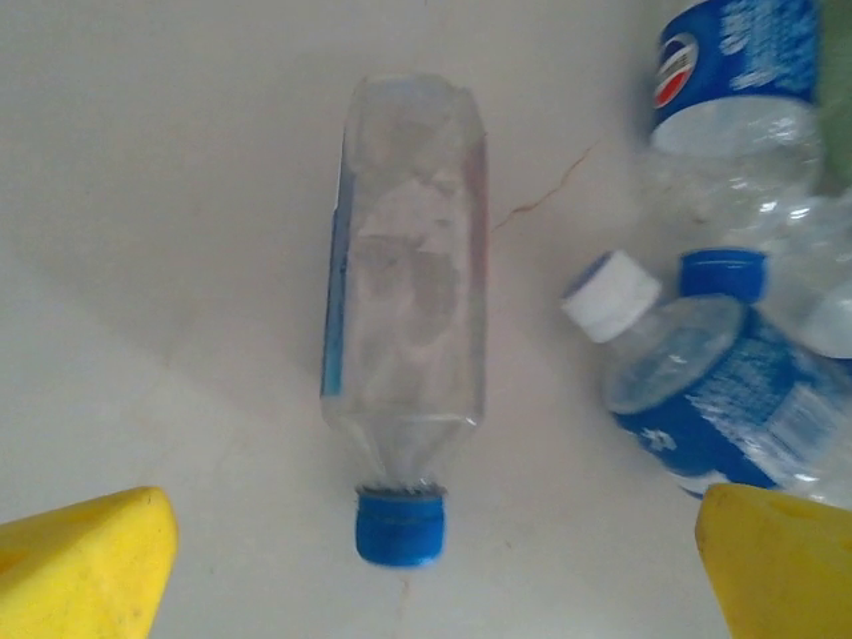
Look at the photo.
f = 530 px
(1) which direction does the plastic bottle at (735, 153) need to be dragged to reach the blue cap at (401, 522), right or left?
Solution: Left.
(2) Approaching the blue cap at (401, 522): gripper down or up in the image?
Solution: Down.
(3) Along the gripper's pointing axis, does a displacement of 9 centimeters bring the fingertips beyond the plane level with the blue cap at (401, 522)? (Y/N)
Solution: Y.
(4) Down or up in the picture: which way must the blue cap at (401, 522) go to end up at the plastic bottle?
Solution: Up.
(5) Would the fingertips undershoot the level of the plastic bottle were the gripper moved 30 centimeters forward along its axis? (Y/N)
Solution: N.
